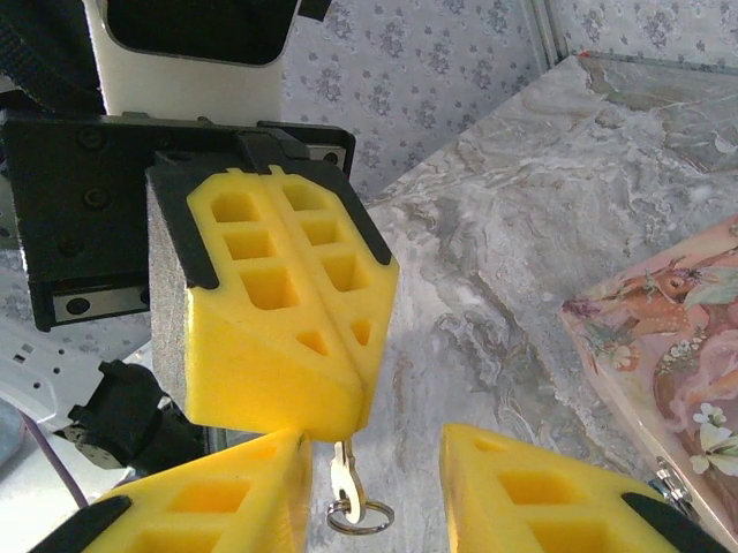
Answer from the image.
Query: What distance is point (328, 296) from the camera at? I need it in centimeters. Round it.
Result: 9
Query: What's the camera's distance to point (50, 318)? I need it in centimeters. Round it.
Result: 13
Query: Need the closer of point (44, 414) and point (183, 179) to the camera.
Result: point (183, 179)
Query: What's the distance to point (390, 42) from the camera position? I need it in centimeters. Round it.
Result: 67
